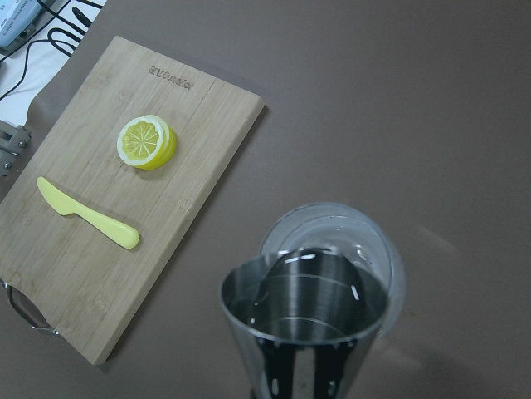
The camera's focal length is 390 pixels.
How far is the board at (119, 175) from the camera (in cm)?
44.2
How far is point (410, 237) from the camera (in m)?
0.353
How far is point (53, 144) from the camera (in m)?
0.485
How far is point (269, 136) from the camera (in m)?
0.422
